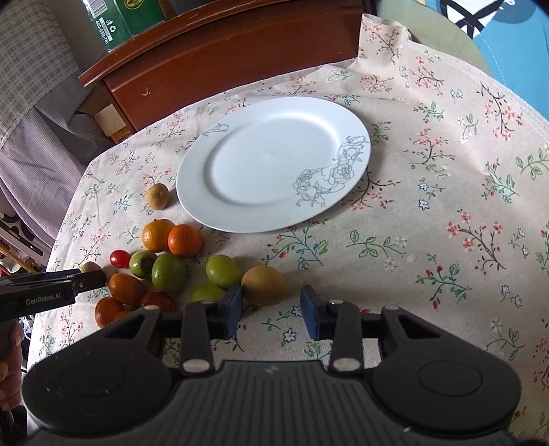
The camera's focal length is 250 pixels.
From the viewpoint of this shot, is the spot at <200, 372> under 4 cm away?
No

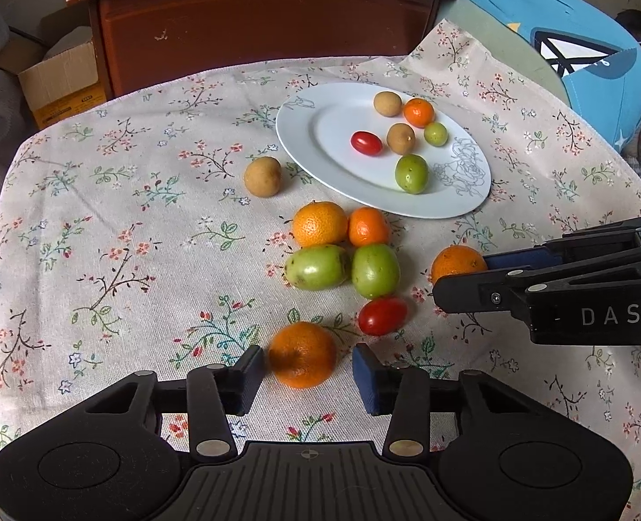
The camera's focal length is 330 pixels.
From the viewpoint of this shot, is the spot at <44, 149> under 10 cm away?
No

